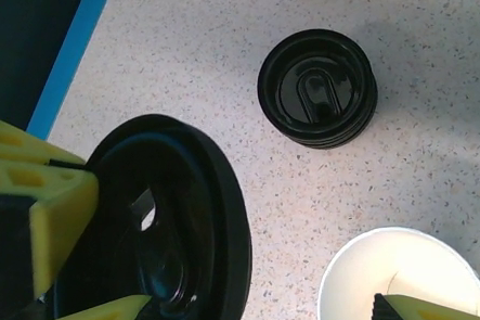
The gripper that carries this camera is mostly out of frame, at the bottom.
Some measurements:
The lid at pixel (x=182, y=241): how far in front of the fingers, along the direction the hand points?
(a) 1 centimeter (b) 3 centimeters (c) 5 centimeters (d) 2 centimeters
b
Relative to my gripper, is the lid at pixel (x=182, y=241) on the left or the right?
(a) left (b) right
a
